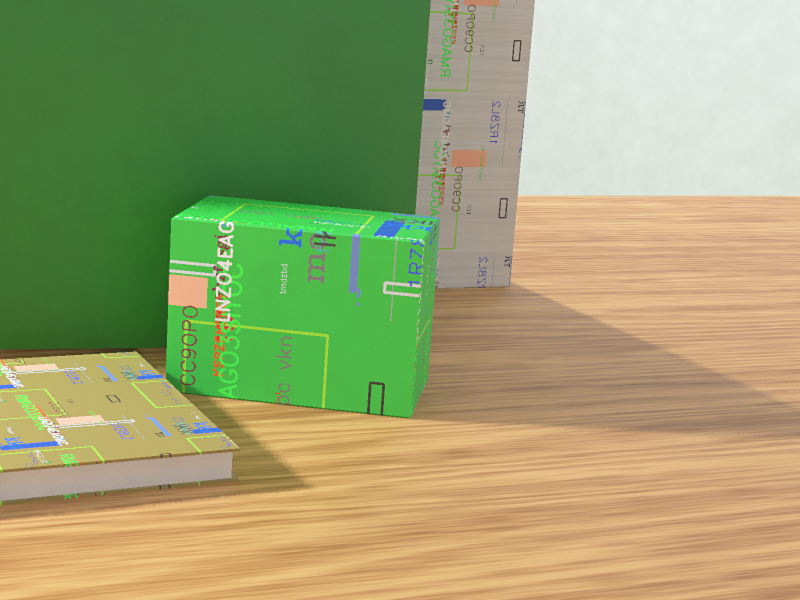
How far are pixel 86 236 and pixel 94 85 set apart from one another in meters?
0.06

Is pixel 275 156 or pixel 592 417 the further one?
pixel 275 156

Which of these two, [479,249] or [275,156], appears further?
[479,249]

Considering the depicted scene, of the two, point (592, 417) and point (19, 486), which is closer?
point (19, 486)

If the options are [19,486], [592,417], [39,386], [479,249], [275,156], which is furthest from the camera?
[479,249]

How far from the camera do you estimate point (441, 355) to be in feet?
2.21

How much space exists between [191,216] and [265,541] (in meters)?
0.17

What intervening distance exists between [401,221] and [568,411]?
10.0cm

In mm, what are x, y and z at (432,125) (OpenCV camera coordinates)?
(16, -88, 775)

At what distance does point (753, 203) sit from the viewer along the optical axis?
1.15m

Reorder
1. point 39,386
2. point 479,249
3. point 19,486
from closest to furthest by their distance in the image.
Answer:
point 19,486 < point 39,386 < point 479,249

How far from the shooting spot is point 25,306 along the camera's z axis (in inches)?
24.76

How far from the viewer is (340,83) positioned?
0.64 meters

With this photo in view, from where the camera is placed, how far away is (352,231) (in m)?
0.58

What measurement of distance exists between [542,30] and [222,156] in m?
3.48

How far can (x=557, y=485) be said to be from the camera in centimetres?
52.5

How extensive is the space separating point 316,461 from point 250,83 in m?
0.18

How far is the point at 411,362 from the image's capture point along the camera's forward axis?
1.899ft

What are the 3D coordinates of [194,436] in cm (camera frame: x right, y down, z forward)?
(-6.8, 4.5, 51.3)

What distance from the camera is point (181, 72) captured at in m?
0.62

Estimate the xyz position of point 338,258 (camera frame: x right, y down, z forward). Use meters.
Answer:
(-0.023, -0.015, 0.574)

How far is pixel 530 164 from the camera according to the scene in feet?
13.49

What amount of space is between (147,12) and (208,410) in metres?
0.16
